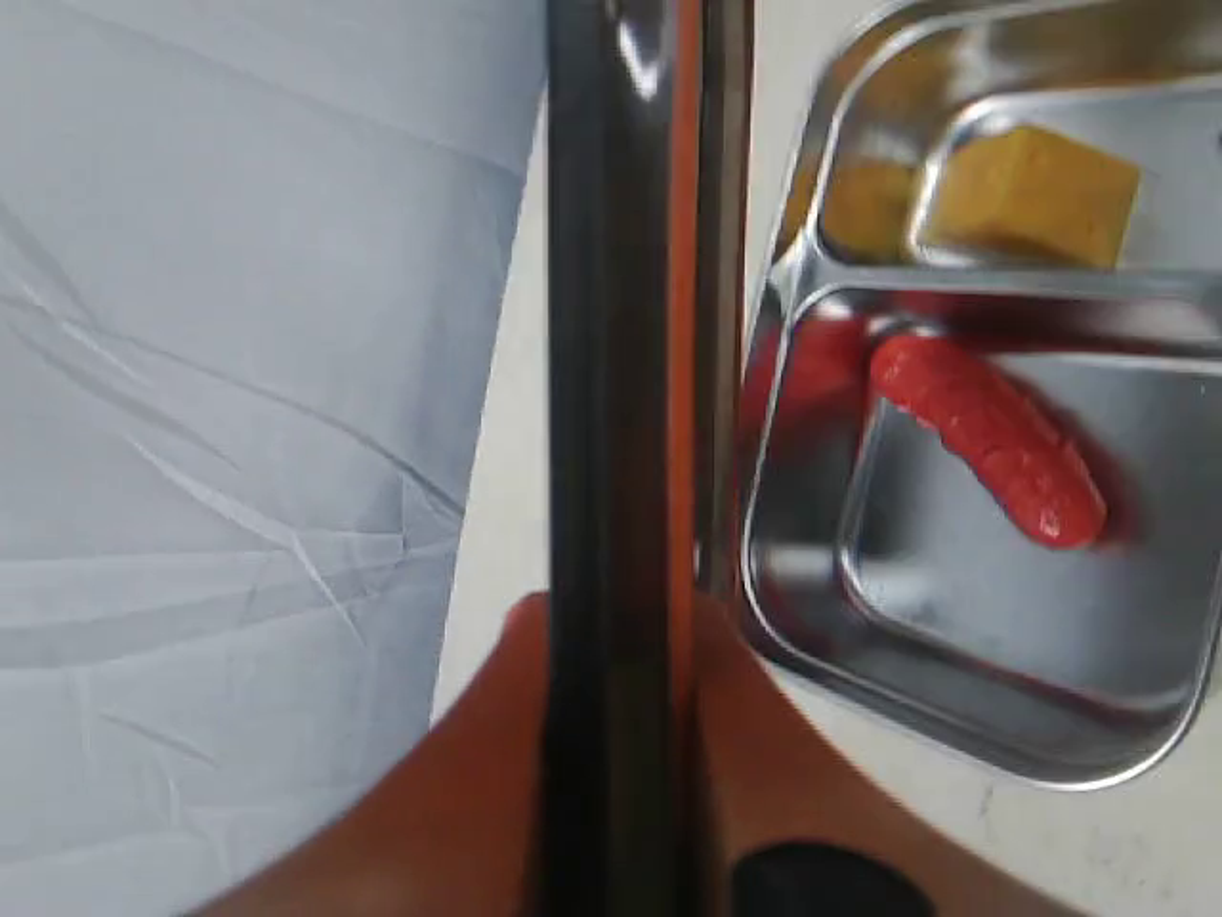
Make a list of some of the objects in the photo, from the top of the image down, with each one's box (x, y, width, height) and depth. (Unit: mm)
- metal divided tray: [743, 0, 479, 789]; 332 mm
- gray cloth: [0, 0, 542, 917]; 499 mm
- yellow block: [926, 126, 214, 143]; 275 mm
- red sausage: [739, 319, 128, 130]; 327 mm
- red sausage: [871, 336, 236, 212]; 273 mm

